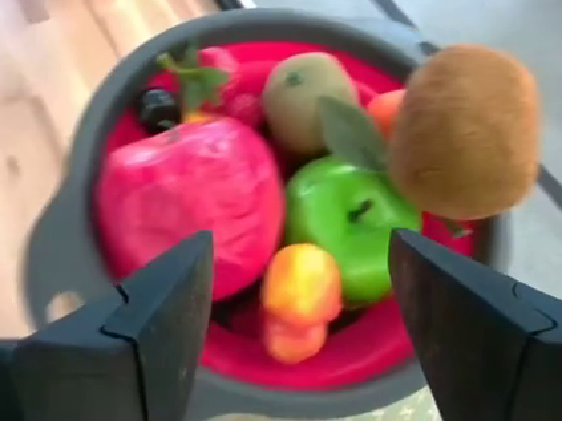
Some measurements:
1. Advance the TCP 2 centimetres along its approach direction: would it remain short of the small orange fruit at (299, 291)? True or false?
True
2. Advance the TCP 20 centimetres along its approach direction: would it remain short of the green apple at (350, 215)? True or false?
False
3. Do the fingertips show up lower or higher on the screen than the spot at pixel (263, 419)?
Higher
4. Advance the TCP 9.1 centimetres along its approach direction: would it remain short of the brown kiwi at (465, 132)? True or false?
False
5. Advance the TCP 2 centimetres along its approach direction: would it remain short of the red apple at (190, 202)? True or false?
True
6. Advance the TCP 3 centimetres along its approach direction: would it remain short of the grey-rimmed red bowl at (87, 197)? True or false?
True
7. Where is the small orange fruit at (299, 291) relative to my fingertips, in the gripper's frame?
Right: 0.1 centimetres; down: 4.5 centimetres; forward: 4.7 centimetres
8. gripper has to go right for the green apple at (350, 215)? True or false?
True
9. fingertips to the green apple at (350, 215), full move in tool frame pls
Right: 2.6 centimetres; down: 3.0 centimetres; forward: 8.6 centimetres
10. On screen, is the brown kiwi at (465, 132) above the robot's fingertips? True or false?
True
